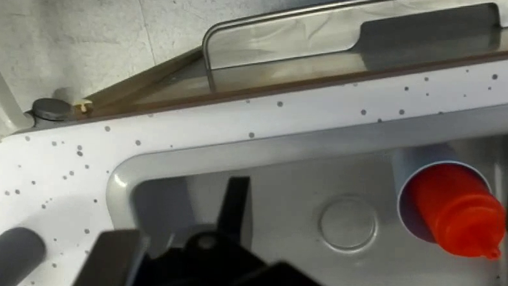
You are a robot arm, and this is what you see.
Judging by the image, how wide do you think the red bottle located at 463,209 is in meters? Roughly is fine. Just the number.
Answer:
0.03
Which one is deeper in the image, the red bottle located at 463,209 or the blue cup located at 421,154?
Answer:
blue cup
Depth of the metal sink located at 340,141 from the viewer in meters? Roughly is fine. Just the number.
Answer:
0.24
